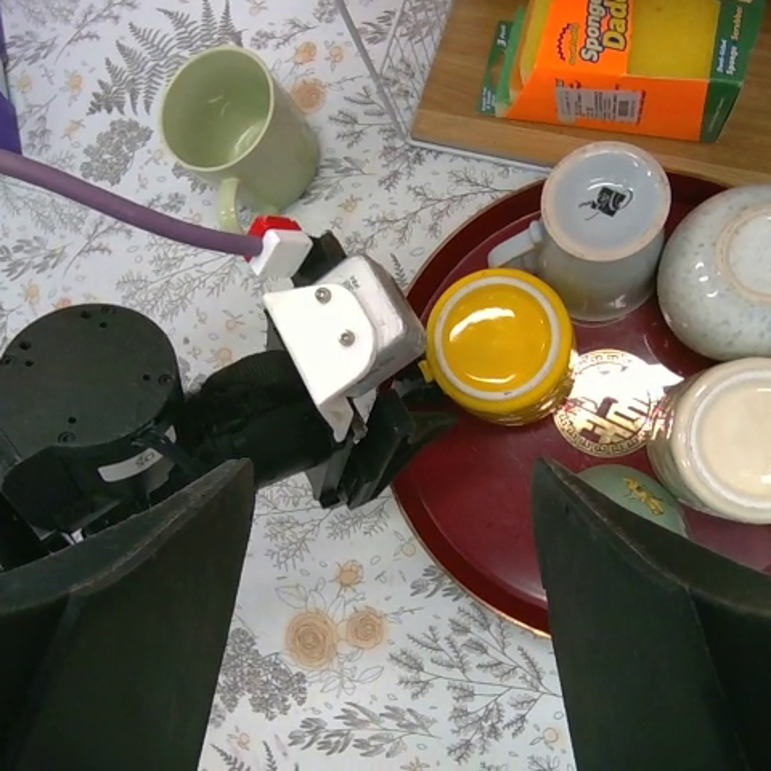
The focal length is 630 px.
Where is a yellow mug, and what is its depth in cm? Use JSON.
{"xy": [500, 330], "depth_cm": 34.9}
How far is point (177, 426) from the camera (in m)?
0.230
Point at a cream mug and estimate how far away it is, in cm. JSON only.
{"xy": [750, 440], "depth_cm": 31.1}
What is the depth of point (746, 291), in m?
0.317
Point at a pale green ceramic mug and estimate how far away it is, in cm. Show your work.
Location: (232, 127)
Edge pixels: (187, 168), (290, 98)
Size in pixels = sqrt((290 - 187)^2 + (168 - 98)^2) = 125 px
Real size: about 8.6 cm
Distance from the camera = focal length * real size / size in pixels = 630 * 8.6 / 125 = 43.3 cm
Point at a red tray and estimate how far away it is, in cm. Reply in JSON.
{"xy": [465, 490], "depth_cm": 43.1}
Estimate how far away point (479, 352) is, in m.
0.352
